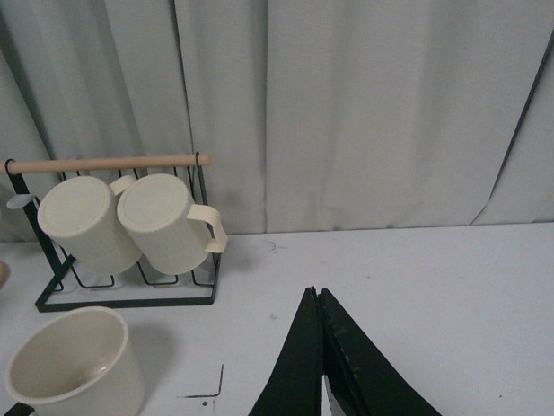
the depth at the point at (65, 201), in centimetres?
36 cm
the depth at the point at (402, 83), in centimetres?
44 cm
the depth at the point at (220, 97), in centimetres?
44 cm
